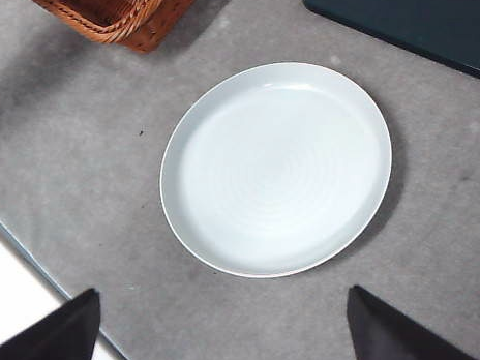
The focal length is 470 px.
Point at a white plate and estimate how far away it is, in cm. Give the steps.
Position in the image: (278, 159)
Edge pixels: (161, 170), (389, 170)
Size in the image = 389 - 161 = 228 px
True size ≈ 18.4 cm
Distance from the camera = focal length · true size / size in the image = 470 · 18.4 / 228 = 37.9 cm
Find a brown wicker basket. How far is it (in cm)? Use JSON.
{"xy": [158, 9], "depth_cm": 44.4}
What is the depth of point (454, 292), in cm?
30.5
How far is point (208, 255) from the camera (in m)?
0.360
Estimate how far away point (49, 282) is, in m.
0.423
